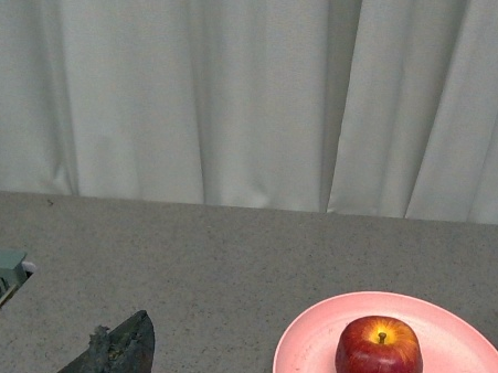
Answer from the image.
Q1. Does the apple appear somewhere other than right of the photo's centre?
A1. no

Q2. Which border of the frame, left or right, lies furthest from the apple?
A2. left

